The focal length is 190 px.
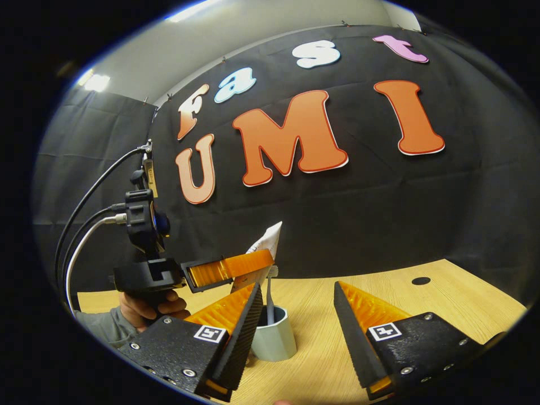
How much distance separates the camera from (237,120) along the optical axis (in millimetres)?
633

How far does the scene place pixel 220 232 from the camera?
753 mm

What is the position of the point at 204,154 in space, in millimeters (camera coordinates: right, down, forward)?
(-294, -236, 740)

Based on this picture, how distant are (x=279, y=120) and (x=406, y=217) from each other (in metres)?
0.534

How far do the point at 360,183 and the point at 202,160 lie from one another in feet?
2.117

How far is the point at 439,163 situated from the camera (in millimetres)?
336

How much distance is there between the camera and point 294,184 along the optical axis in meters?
0.568

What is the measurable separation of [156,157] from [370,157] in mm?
1166

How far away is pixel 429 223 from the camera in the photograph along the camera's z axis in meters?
0.376

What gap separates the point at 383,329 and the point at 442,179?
0.545 metres

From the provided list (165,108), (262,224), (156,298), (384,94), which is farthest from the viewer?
(165,108)

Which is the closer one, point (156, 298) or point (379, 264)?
point (156, 298)

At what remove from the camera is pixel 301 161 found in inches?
21.26

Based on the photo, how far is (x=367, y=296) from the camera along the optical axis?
0.325 ft

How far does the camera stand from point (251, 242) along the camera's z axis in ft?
2.243

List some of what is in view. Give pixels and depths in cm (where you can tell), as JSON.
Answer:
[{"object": "wooden desktop", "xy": [438, 304]}, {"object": "toothpaste tube", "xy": [266, 241]}, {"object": "thin toothbrush handle", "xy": [270, 304]}, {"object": "pale cup", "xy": [274, 338], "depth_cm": 17.2}]

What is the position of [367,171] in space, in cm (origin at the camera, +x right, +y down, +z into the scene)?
(27.2, -10.2, 45.6)

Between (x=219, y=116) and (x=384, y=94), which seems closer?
(x=384, y=94)
